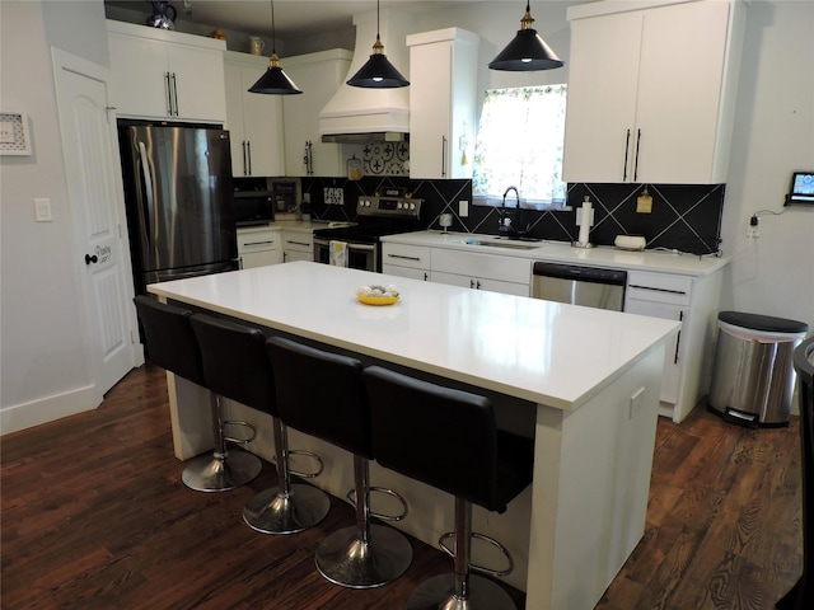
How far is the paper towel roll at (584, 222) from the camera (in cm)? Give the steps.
Opposite edges: (587, 196), (583, 247)
Real size ≈ 35.3 cm
Size in the image = √((587 - 583)² + (247 - 196)²) = 51 px
Focal length ≈ 580 px
Depth = focal length · real size / size in the image = 580 · 35.3 / 51 = 401.5 cm
